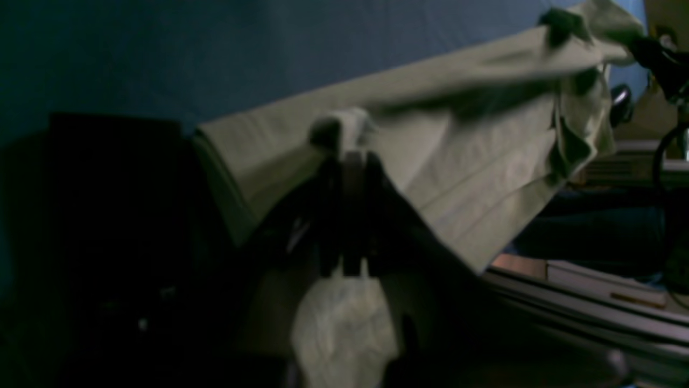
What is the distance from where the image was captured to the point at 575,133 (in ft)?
1.29

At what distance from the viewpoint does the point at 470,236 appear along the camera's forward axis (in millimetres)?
282

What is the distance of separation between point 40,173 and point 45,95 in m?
0.03

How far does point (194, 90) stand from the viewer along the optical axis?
0.431 feet

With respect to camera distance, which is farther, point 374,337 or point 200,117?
point 374,337

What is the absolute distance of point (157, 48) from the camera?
0.12 meters

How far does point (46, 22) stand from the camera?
0.10 meters

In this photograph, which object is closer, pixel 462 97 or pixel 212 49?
pixel 212 49

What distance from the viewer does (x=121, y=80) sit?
0.12 m

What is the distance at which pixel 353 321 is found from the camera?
20.4 cm

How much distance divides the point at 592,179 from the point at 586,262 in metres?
0.26

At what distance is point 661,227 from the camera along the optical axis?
753 mm

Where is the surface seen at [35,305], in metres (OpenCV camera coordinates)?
(-0.116, 0.040, 0.106)

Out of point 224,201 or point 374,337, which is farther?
point 374,337

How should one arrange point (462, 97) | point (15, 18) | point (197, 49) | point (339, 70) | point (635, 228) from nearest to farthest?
point (15, 18) → point (197, 49) → point (339, 70) → point (462, 97) → point (635, 228)

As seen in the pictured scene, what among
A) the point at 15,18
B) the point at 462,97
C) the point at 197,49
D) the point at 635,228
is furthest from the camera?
the point at 635,228

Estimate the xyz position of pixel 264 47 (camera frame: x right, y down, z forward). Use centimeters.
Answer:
(-4.4, -7.6, 14.8)

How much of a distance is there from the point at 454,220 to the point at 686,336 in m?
0.27

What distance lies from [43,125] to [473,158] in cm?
28.4

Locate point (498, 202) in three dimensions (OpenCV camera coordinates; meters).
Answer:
(0.157, 0.006, 0.309)

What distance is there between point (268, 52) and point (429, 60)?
131 mm

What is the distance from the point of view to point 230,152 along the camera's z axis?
137 mm

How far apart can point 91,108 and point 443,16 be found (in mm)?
238
